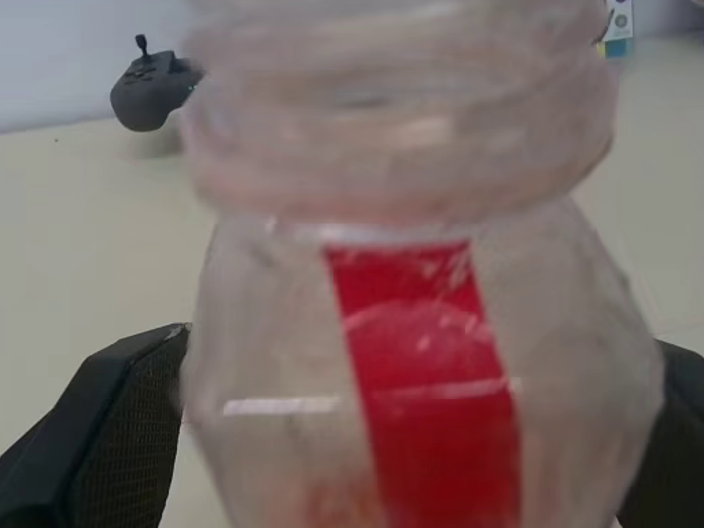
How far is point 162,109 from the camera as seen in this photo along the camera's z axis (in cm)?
36.7

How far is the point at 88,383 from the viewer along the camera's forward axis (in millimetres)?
69

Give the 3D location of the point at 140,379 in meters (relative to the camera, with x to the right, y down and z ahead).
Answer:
(-0.029, 0.016, 0.073)

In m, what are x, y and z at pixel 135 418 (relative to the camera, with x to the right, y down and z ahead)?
(-0.029, 0.021, 0.070)

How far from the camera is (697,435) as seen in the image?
67mm

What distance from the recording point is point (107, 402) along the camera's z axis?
6.6cm

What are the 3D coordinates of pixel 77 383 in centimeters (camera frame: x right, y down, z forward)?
(-3.6, 1.6, 6.9)

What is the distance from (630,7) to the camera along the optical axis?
456 millimetres

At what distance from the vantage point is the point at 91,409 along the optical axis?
0.064 meters

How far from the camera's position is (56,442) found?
0.197 feet

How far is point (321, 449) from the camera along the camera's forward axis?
66 millimetres

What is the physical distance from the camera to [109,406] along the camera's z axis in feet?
0.214
